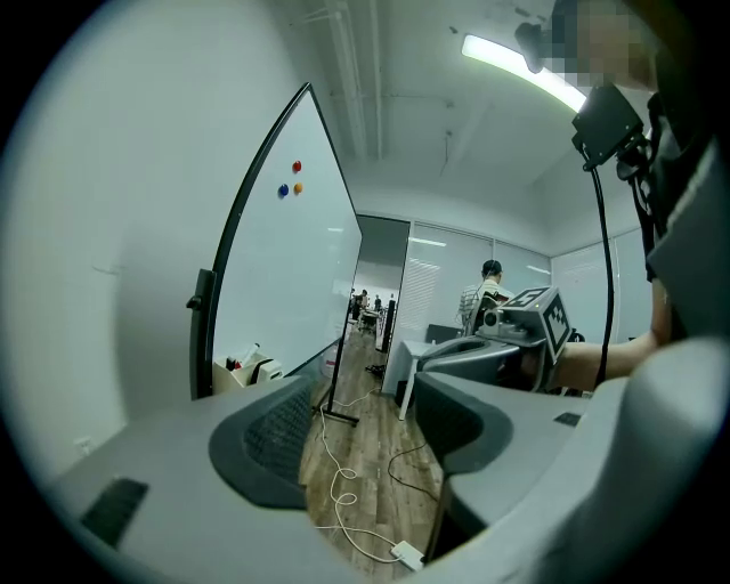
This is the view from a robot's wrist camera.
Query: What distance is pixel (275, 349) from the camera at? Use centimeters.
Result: 44.3 cm.
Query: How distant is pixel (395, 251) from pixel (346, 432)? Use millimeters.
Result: 2817 mm.
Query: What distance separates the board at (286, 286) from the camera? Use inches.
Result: 18.4 in.
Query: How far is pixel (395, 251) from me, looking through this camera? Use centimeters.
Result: 311.7 cm.
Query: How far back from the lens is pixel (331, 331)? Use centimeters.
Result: 97.0 cm.
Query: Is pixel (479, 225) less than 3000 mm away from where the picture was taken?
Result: Yes.
